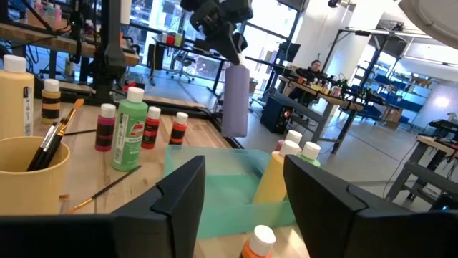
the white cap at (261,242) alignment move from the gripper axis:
27 mm right / 157 mm down
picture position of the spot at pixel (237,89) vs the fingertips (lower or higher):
higher
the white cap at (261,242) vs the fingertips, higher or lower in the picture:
lower
